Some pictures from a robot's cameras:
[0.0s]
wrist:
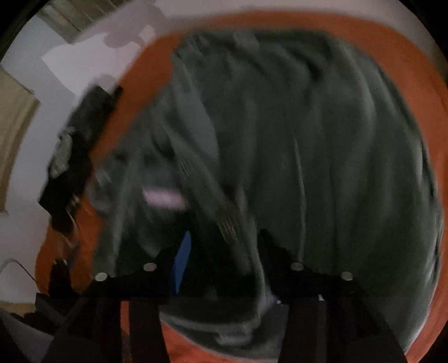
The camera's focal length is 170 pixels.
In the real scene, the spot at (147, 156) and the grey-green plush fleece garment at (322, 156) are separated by 9.7 inches, point to point.
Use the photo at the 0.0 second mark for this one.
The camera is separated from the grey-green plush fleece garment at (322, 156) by 6.4 inches.
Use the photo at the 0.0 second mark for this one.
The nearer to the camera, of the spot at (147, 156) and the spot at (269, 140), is the spot at (269, 140).
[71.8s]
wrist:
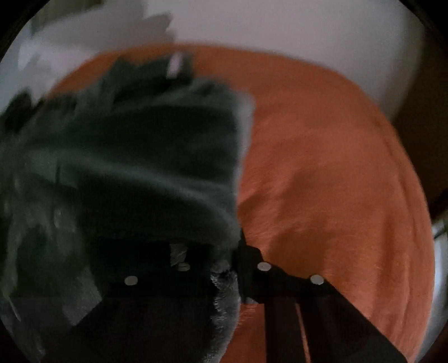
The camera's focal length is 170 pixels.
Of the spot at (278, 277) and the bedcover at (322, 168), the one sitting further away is the bedcover at (322, 168).
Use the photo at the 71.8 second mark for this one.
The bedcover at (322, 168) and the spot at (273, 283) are 6.6 inches apart.
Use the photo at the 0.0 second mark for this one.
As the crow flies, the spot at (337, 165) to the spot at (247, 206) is 4.3 inches.
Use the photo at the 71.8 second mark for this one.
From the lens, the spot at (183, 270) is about 3.0 inches away.
